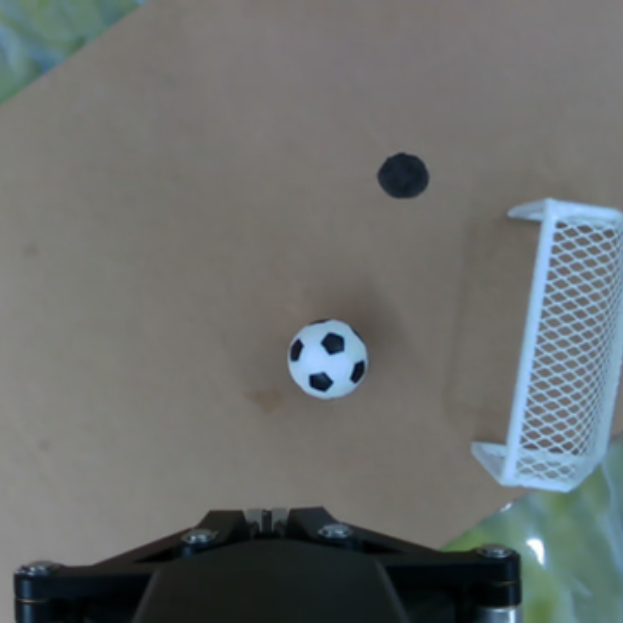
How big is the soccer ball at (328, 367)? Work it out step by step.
True span ≈ 3.4 cm
Opposite edges: (328, 321), (328, 398)
Apparent span = 398 − 321 = 77 px
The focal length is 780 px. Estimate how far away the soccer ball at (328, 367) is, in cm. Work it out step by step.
Depth = focal length × true span ÷ apparent span = 780 × 3.4 ÷ 77 = 34.4 cm
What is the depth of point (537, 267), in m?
0.299
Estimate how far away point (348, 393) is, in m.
0.349
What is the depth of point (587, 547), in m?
0.378
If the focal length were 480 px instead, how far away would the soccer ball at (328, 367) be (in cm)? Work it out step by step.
Depth = focal length × true span ÷ apparent span = 480 × 3.4 ÷ 77 = 21.2 cm
